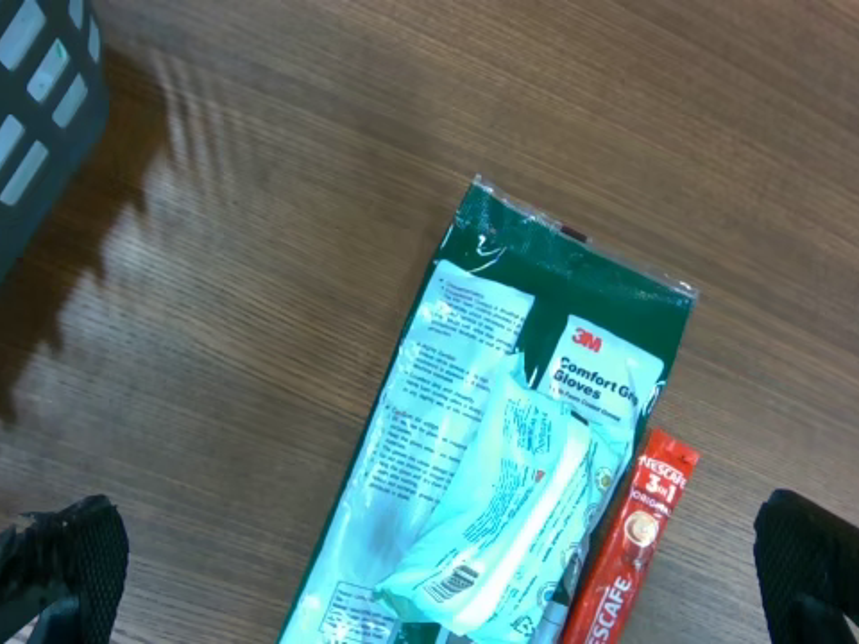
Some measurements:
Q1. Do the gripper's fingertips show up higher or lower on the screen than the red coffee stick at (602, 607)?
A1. In the image, the gripper's fingertips appear higher than the red coffee stick at (602, 607).

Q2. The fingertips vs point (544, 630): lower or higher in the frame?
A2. In the frame, the fingertips appear higher than point (544, 630).

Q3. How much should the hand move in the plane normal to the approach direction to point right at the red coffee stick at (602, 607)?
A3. Shift 0.073 m right and 0.178 m down.

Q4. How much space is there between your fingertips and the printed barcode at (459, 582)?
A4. 0.163 m away.

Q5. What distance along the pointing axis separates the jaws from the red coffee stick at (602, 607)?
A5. 0.123 m.

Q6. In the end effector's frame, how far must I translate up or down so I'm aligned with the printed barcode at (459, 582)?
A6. Shift 0.130 m down.

